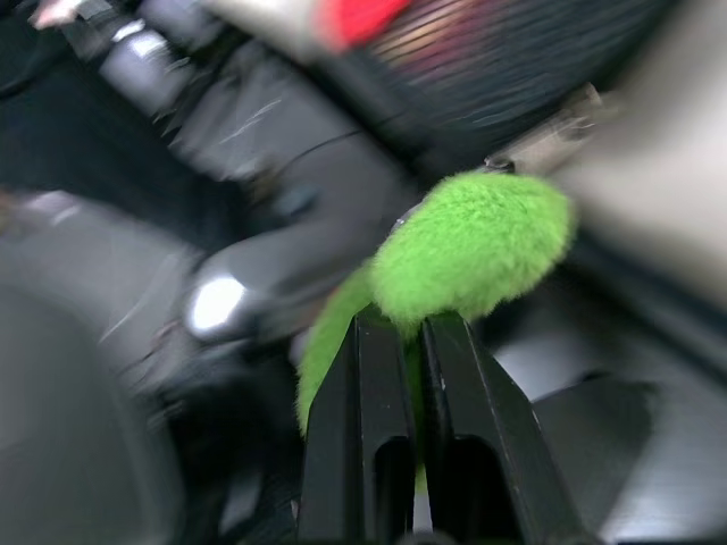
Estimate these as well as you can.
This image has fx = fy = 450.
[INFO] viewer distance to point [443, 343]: 7.5 centimeters
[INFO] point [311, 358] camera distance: 10.6 centimeters
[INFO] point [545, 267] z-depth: 8.7 centimeters
